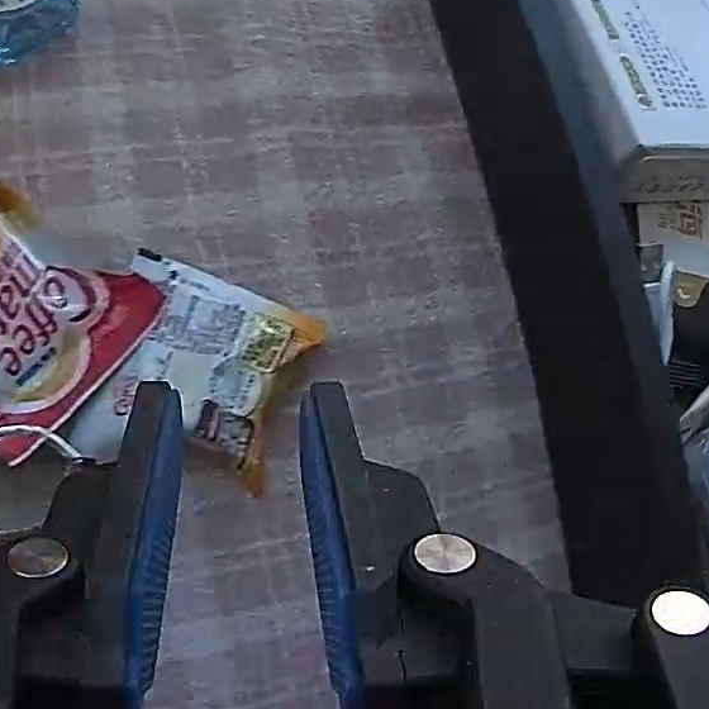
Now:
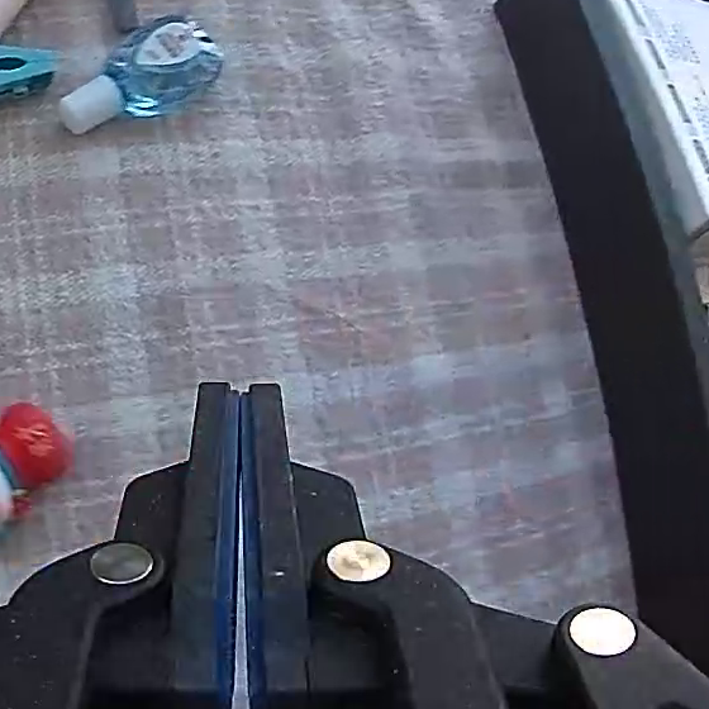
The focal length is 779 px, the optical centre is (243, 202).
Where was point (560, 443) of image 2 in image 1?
[473, 409]
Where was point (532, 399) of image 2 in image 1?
[437, 358]
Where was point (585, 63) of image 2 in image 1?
out of view
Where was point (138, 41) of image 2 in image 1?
out of view
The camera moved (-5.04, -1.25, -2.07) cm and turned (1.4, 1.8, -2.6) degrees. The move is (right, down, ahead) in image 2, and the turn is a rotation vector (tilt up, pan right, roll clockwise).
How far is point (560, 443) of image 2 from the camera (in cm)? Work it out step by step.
Match in image 1: (473, 409)
Lens distortion: too large to triangulate
Depth ~ 24.4 cm
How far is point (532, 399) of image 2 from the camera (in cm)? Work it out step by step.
Match in image 1: (437, 358)
Lens distortion: too large to triangulate
Depth ~ 24.8 cm
